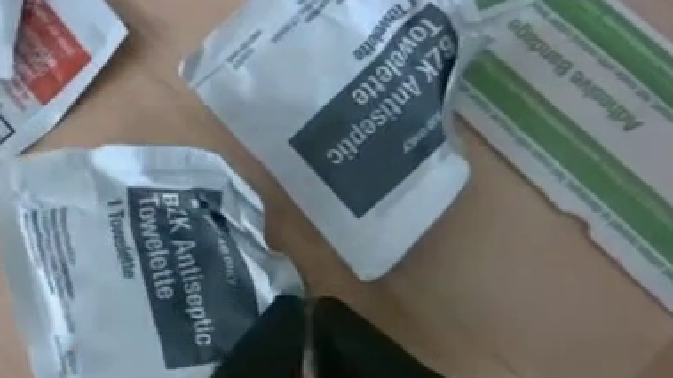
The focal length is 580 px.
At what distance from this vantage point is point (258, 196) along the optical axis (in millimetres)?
83

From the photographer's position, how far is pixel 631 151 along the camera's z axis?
0.08 metres

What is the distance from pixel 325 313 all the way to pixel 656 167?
0.164ft

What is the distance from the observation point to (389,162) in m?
0.08

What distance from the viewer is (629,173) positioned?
8.4 centimetres

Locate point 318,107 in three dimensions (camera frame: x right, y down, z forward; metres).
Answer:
(-0.003, -0.011, 0.081)

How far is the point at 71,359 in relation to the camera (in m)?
0.08

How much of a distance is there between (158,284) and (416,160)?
0.135 ft

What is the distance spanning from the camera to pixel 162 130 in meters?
0.09

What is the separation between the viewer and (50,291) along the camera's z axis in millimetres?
81

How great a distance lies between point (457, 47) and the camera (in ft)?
0.26

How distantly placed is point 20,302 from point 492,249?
0.229 feet

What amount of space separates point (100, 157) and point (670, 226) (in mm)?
81

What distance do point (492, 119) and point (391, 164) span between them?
1.6 centimetres

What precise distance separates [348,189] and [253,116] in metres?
0.02

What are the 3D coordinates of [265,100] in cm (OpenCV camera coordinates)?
(-1.0, -1.2, 8.2)

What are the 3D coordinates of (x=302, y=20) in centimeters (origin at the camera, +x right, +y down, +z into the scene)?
(-0.5, -2.3, 8.0)

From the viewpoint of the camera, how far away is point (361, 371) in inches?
3.00
